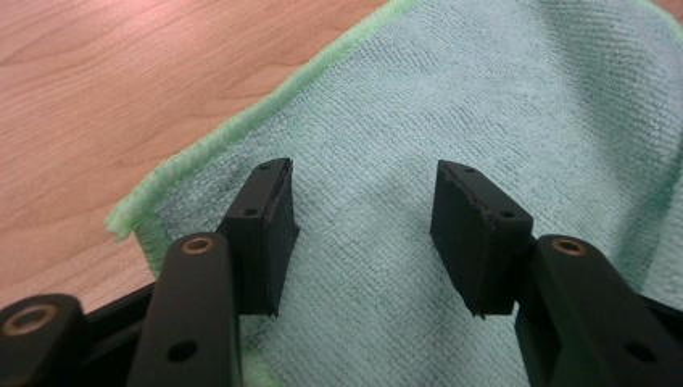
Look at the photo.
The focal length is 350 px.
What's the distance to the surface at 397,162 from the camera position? I'd say 11.2 cm.
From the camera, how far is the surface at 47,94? About 11.5 cm.
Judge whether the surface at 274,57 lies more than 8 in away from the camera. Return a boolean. False
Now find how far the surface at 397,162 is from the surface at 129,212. Around 7.8 cm, point to point.
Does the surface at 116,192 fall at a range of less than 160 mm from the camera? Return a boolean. True
